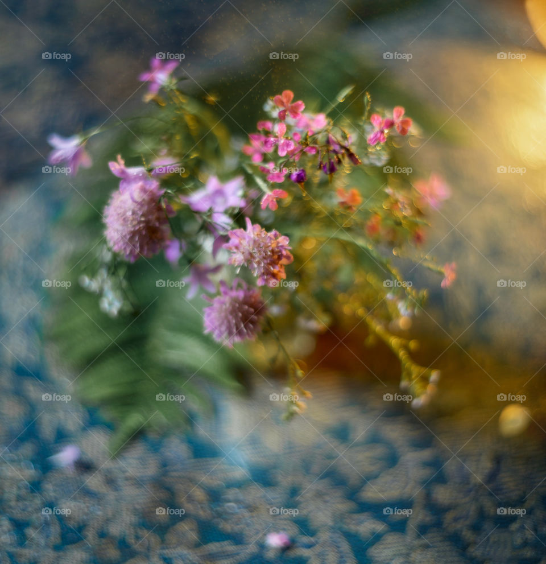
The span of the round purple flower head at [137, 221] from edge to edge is 3.2 cm.
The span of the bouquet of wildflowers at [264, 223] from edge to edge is 18.5 cm.
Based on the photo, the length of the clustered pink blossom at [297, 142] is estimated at 6.1 cm.
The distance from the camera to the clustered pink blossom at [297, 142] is 29.8 cm.
